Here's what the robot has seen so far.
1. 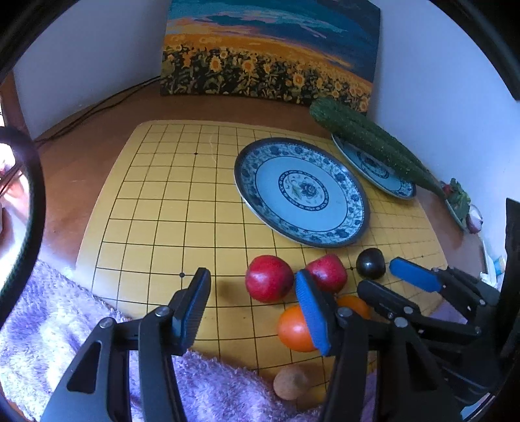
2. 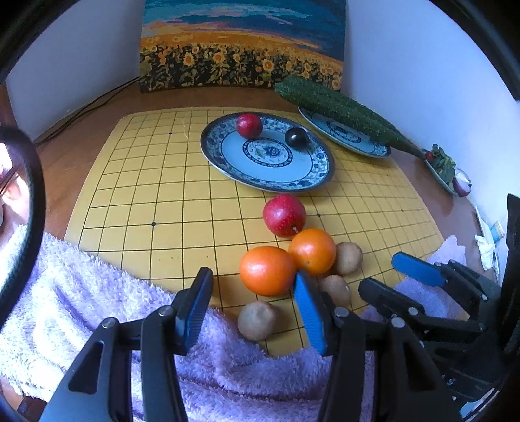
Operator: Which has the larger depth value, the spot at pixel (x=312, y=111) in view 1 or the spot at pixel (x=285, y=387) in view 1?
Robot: spot at pixel (x=312, y=111) in view 1
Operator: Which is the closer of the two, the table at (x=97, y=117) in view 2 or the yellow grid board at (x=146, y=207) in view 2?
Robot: yellow grid board
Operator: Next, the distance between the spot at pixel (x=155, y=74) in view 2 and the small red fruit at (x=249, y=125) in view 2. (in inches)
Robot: 11
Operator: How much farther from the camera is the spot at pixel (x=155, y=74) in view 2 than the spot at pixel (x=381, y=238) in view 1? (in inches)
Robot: 4
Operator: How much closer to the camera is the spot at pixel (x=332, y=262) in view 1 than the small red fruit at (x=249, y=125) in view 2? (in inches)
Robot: 3
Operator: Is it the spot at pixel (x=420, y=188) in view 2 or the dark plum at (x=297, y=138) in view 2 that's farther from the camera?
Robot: spot at pixel (x=420, y=188) in view 2
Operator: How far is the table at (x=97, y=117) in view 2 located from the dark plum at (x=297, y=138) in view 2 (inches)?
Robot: 14
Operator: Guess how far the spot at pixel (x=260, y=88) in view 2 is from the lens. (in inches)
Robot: 15
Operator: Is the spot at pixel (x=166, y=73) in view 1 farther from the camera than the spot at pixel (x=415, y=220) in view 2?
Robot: Yes.
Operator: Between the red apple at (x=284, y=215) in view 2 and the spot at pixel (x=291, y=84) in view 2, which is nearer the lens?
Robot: red apple at (x=284, y=215) in view 2
